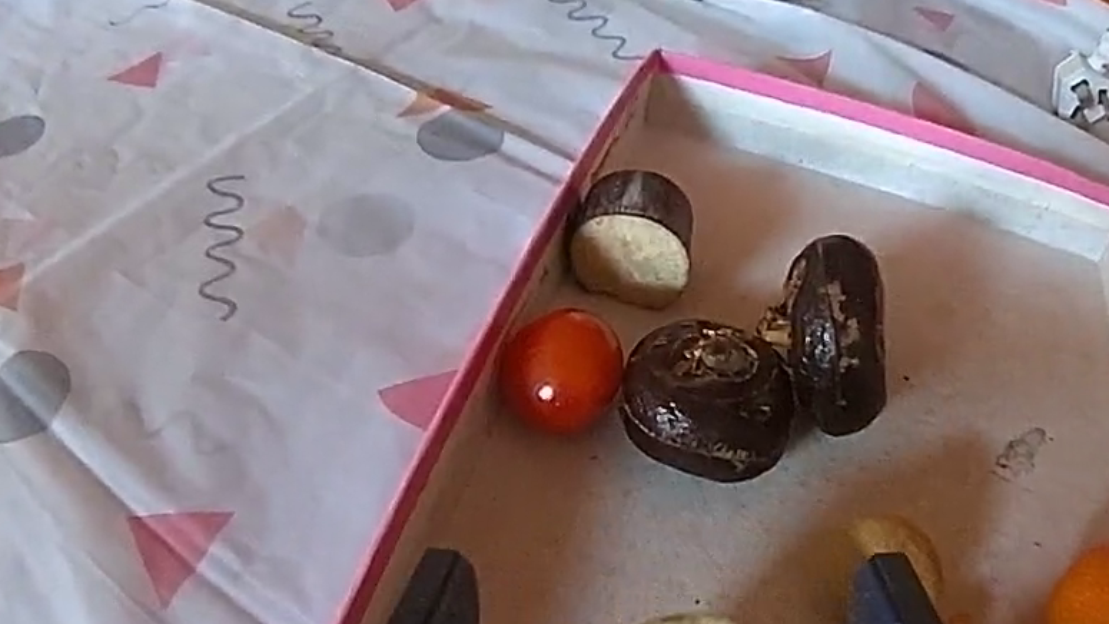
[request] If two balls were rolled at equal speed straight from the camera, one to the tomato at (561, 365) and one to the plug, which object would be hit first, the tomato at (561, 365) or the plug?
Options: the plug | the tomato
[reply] the tomato
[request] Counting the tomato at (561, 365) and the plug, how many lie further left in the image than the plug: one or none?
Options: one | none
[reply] one
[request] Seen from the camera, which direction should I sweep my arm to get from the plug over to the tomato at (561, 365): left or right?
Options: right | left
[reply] left
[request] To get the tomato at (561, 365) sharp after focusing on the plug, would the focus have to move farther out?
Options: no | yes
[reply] no
